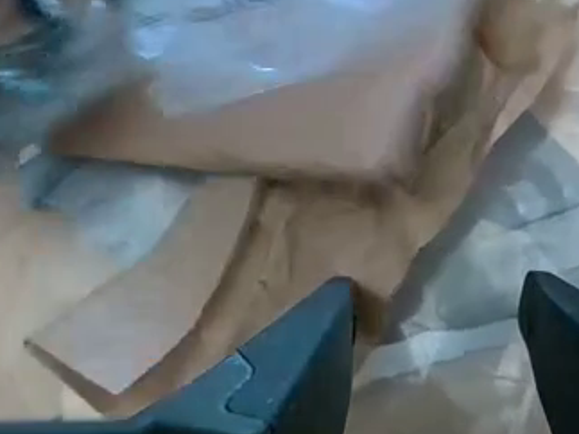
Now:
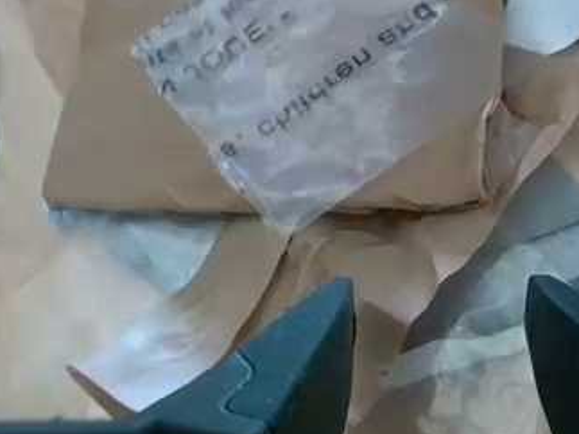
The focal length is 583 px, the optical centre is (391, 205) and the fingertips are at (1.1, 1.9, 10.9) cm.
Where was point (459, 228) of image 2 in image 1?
[434, 192]
